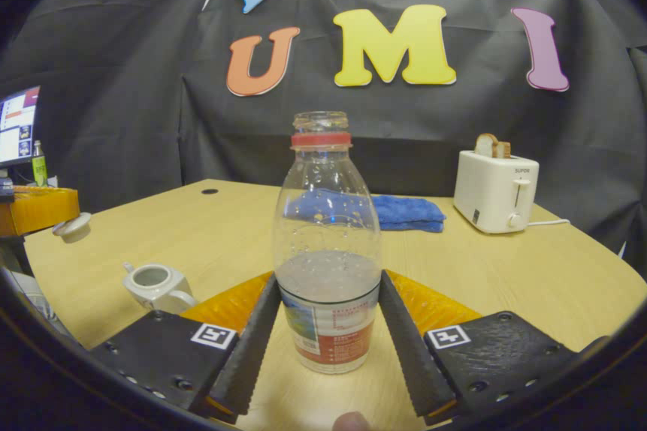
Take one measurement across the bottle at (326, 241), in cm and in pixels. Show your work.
True size ~ 5.6 cm
Endpoints: (272, 243), (379, 241)
Size in pixels = sqrt((379 - 272)**2 + (243 - 241)**2) = 107 px
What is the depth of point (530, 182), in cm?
36.4
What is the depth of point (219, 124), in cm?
84.9
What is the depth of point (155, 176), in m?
0.858
